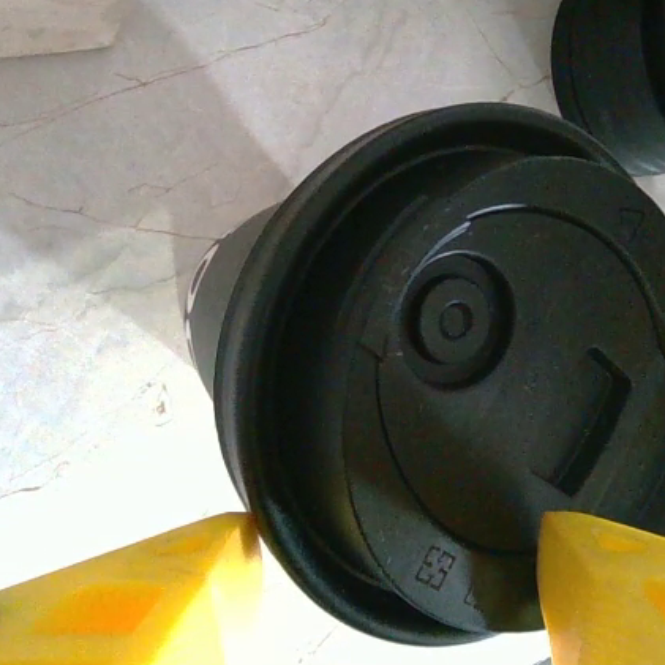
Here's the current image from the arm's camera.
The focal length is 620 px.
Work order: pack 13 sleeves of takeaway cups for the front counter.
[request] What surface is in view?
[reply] A pale, marble-like surface with veins
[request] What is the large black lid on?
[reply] A dark cup
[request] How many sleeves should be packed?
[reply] 13 sleeves
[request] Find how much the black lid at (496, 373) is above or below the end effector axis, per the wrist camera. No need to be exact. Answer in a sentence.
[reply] To line the gripper up with the black lid at (496, 373) in its own frame, it must move 0.03 meters up.
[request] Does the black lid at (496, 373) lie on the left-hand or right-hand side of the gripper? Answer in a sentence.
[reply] To grasp the black lid at (496, 373), the jaws have to slide right.
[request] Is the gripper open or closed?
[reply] The gripper is open.
